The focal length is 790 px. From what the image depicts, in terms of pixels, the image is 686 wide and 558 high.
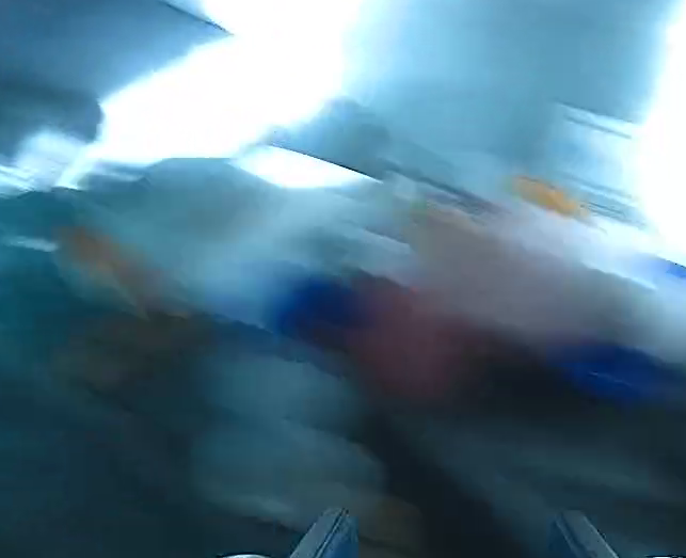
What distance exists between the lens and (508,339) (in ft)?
0.942

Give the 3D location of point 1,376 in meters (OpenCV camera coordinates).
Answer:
(-0.140, 0.037, 0.305)

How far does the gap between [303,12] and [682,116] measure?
0.331 meters

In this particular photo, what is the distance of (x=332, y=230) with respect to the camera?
35.8 cm

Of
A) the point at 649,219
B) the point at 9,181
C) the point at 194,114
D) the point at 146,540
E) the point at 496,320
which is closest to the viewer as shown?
the point at 146,540

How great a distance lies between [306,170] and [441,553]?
0.223 metres

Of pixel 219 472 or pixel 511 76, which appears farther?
pixel 511 76

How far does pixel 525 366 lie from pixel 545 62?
0.764 feet

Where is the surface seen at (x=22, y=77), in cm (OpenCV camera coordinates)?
(-28.4, -17.7, 64.8)

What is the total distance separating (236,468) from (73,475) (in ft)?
0.192

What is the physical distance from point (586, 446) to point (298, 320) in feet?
0.396

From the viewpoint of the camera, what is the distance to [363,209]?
367 mm

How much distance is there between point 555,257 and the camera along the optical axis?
0.298 m

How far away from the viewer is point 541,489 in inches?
10.11

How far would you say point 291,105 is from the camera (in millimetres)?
565

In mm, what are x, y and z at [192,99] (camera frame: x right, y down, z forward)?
(-114, -133, 580)

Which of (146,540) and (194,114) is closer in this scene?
(146,540)

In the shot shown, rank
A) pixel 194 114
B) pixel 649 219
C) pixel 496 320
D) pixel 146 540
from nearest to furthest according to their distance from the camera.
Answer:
1. pixel 146 540
2. pixel 496 320
3. pixel 649 219
4. pixel 194 114

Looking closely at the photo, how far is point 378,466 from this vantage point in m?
0.265

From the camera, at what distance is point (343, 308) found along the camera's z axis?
31.3 cm

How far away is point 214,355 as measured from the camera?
12.28 inches

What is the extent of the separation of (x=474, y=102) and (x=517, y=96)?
3.1 centimetres

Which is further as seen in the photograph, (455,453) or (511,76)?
(511,76)
